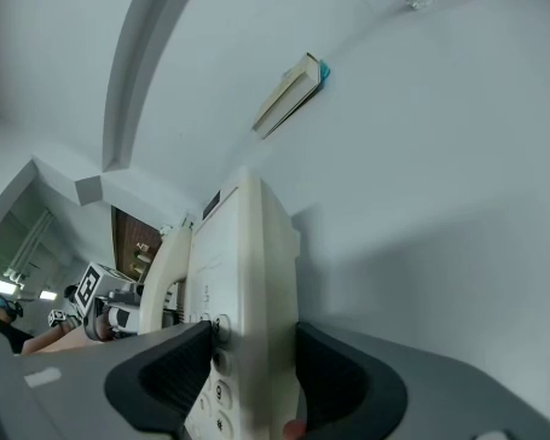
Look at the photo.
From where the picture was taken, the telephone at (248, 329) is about 0.075 metres away.
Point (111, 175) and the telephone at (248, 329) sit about 1.672 metres from each other.
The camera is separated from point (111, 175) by 1.104 metres.
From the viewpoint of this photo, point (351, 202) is 0.165 metres away.
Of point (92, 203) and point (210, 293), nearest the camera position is point (210, 293).
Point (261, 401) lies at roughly 0.061 metres from the camera.
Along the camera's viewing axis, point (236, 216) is 0.102 metres out.
